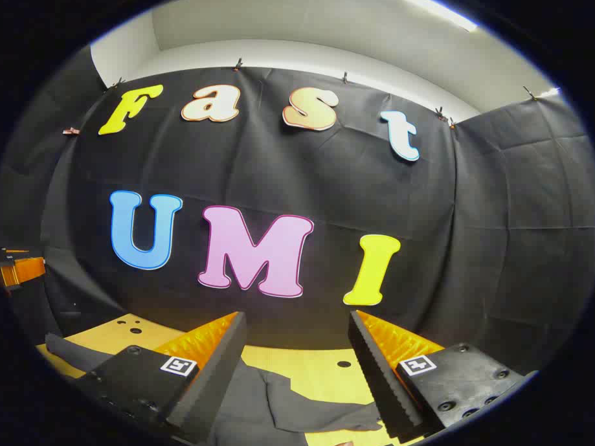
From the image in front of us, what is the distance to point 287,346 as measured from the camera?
697 millimetres

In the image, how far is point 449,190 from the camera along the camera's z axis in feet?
2.546

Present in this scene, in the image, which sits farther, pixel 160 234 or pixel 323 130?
pixel 323 130

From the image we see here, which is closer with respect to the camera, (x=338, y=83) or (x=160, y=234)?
(x=160, y=234)

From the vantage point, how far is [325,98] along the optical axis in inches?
30.92

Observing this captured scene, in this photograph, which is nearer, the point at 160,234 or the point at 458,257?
the point at 160,234

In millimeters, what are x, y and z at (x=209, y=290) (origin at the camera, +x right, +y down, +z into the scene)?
(-299, 259, 627)

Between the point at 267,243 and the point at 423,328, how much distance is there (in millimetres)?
767

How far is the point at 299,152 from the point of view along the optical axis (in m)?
0.706

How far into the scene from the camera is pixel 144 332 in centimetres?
56.3

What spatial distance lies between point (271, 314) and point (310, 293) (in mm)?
165

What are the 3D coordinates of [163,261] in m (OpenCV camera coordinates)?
(-0.461, 0.150, 0.596)

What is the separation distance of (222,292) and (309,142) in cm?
67.3

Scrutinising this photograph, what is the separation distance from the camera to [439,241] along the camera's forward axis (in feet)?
2.381

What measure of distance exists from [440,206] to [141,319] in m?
1.469

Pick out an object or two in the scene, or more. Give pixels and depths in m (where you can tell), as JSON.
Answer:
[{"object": "desk", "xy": [325, 375], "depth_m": 0.522}, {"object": "sleeve", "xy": [319, 411]}]

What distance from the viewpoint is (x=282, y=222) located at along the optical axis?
2.115ft

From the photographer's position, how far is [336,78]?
33.32 inches
